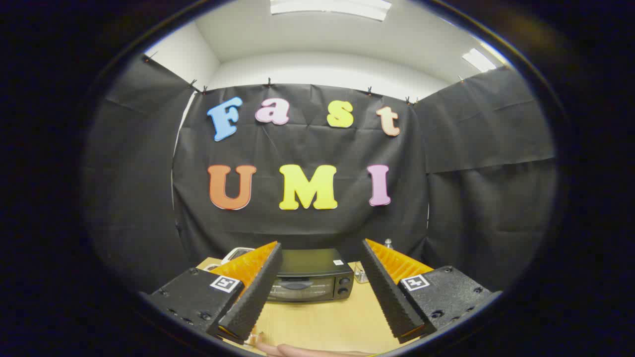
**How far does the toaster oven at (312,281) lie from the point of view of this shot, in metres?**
About 0.422 m.

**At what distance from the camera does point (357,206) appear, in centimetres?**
About 99.2 cm.

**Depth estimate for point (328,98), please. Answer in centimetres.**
About 111.4 cm.

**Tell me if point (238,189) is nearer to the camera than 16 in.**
No.

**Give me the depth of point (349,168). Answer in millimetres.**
About 1049 mm.

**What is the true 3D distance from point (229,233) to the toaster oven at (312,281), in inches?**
About 26.1 in.

